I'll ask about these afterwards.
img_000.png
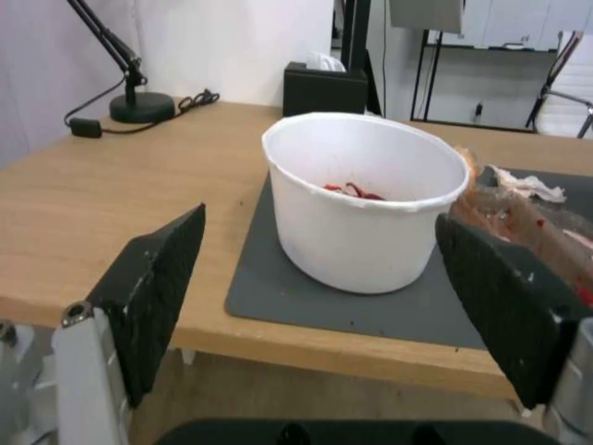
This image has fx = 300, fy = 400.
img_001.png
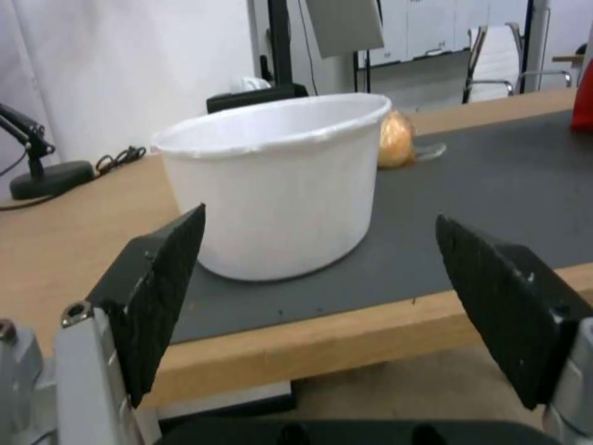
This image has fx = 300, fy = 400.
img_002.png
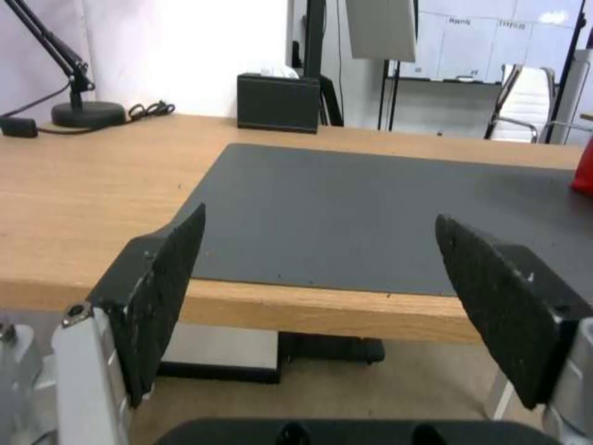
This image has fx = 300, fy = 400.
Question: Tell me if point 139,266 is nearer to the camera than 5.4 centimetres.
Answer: nope

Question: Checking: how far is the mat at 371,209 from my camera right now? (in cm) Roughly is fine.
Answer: approx. 41 centimetres

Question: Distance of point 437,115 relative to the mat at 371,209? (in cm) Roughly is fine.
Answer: approx. 316 centimetres

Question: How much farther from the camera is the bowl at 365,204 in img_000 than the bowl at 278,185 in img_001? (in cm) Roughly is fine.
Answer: 4 centimetres

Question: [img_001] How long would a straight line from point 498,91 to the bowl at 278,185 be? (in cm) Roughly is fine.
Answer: approx. 256 centimetres

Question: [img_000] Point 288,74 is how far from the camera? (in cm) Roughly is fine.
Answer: approx. 71 centimetres

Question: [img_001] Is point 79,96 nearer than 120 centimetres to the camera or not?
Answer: yep

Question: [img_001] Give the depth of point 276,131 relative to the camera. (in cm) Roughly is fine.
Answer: approx. 41 centimetres

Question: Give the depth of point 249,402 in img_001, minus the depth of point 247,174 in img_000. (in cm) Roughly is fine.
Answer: 60 centimetres

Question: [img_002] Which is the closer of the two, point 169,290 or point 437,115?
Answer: point 169,290

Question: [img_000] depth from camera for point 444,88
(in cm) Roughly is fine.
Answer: approx. 297 centimetres

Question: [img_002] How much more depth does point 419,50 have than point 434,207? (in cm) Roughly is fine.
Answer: approx. 233 centimetres

